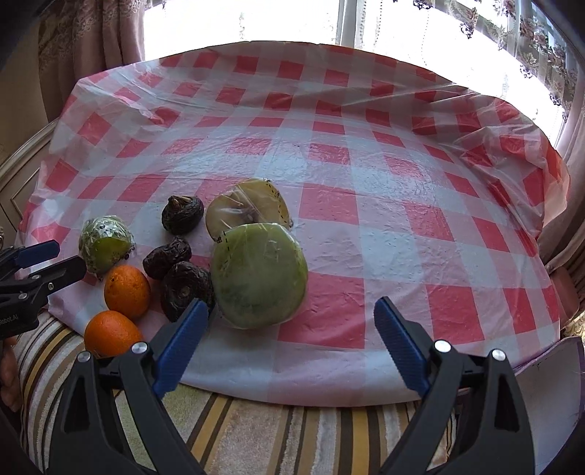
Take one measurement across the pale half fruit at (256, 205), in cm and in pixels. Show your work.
True size ~ 6.1 cm
Edges: (206, 214), (284, 201)
Size in pixels = sqrt((284 - 206)**2 + (214 - 201)**2) = 79 px
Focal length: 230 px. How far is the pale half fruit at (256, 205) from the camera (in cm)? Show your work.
Depth = focal length * true size / size in pixels = 230 * 6.1 / 79 = 17.8 cm
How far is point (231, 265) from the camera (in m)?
0.127
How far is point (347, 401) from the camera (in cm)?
10.8
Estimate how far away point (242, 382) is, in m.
0.111
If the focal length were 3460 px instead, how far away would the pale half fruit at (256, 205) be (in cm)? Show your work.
Depth = focal length * true size / size in pixels = 3460 * 6.1 / 79 = 267.2 cm
